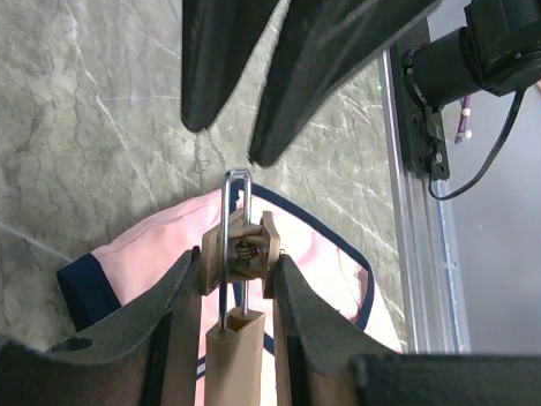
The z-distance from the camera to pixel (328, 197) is 347 millimetres.
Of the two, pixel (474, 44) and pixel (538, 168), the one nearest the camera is pixel (474, 44).
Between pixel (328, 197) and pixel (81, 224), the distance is 187 millimetres.
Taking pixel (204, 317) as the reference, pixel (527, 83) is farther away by 147 millimetres.
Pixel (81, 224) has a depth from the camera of 220 millimetres.
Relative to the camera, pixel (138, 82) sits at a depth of 261 millimetres.
